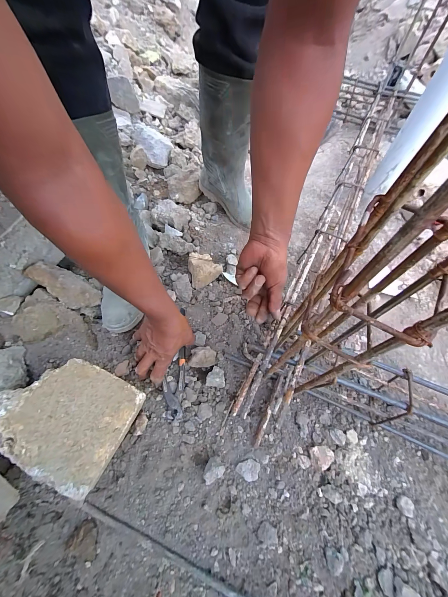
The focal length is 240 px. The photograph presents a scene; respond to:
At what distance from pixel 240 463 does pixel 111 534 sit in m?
0.21

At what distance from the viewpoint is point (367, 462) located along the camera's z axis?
18.11 inches

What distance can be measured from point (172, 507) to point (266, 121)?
1.868 feet

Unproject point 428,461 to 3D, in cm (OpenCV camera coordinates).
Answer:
(39.0, 31.0, 46.5)

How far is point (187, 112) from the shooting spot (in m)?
0.94

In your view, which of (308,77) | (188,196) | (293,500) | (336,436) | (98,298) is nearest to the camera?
(308,77)

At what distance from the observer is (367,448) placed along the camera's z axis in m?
0.47

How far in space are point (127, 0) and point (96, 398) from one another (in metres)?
1.71

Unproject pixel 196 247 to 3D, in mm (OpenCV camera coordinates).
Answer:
(-79, -145, 699)

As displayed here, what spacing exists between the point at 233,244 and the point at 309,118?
1.455 feet

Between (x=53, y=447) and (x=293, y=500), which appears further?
(x=293, y=500)

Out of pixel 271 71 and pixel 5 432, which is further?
pixel 5 432

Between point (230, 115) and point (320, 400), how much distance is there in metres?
0.64

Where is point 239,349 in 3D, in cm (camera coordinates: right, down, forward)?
(3.5, 11.5, 54.8)

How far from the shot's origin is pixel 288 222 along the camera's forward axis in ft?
1.26

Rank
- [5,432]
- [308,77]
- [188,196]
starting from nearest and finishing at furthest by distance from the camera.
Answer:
[308,77]
[5,432]
[188,196]

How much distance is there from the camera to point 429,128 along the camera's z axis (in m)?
0.59

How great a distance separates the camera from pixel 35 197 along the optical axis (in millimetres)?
217

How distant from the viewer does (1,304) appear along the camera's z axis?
473 millimetres

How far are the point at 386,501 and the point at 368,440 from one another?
9.4 cm

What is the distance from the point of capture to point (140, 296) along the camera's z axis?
341mm

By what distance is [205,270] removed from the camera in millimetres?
613
